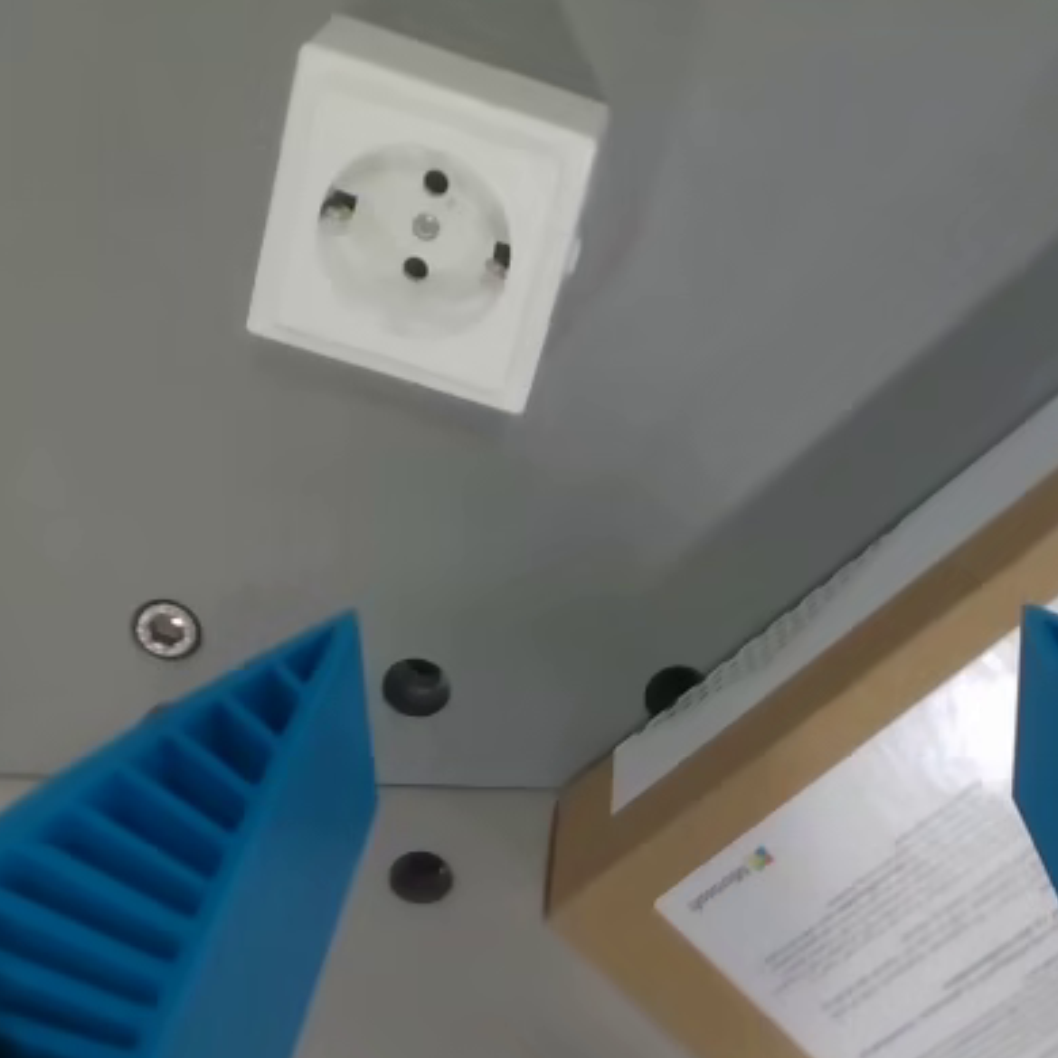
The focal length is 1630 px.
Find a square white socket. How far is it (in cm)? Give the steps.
Position in the image: (427, 158)
Edge pixels: (373, 367), (467, 59)
Size in pixels = √((467 − 373)² + (367 − 59)²) = 322 px
Physical size ≈ 7.0 cm
Distance = focal length × physical size ÷ size in pixels = 1630 × 7.0 ÷ 322 = 35.4 cm
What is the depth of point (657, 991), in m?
0.409
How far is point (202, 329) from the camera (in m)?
0.398
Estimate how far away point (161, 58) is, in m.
0.371
